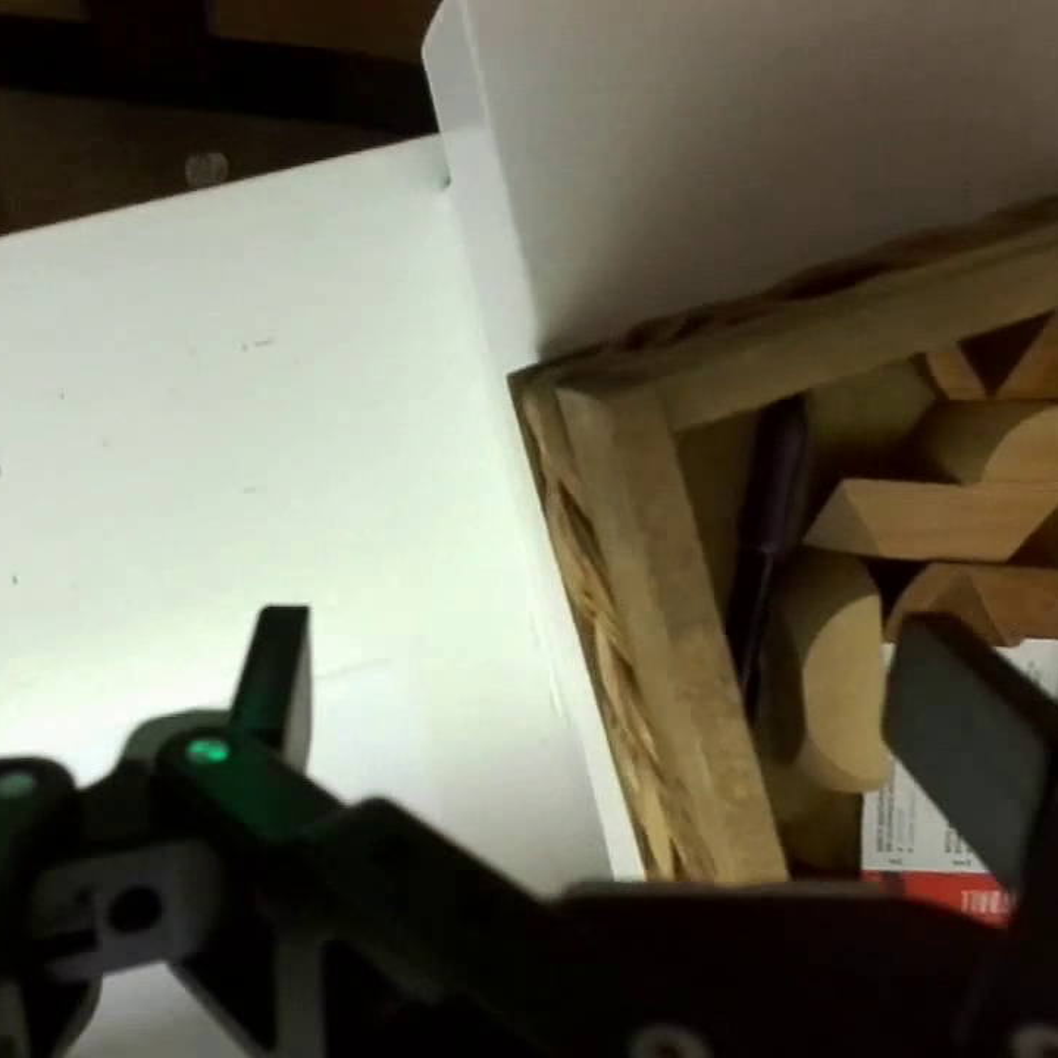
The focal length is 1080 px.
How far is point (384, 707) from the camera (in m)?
0.54
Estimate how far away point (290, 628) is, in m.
0.15
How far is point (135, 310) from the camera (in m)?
0.49
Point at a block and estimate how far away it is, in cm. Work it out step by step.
Location: (936, 517)
Edge pixels: (816, 518), (1041, 524)
Size in the image = sqrt((1041 - 816)^2 + (524 - 518)^2) = 225 px
Physical size ≈ 6.1 cm
Depth = focal length * physical size / size in the image = 1080 * 6.1 / 225 = 29.3 cm
